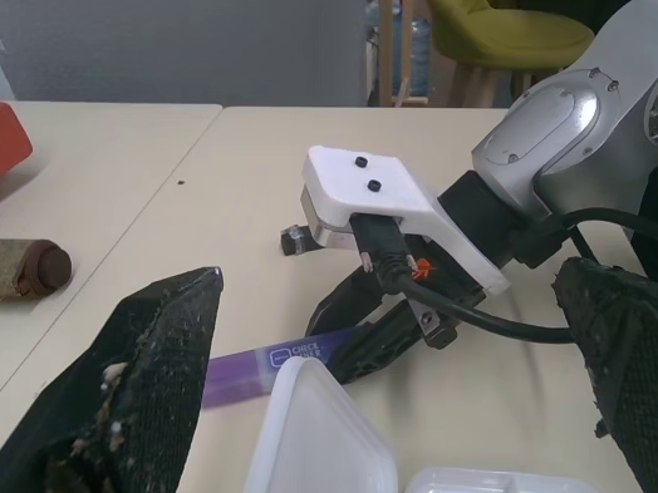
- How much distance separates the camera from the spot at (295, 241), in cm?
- 36.0 centimetres
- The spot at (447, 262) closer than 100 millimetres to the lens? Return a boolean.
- false
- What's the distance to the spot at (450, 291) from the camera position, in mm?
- 224 millimetres
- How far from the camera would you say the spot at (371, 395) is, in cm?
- 27.1 centimetres
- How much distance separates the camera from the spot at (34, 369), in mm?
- 310 millimetres
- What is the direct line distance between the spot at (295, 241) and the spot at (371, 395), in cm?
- 13.2 centimetres
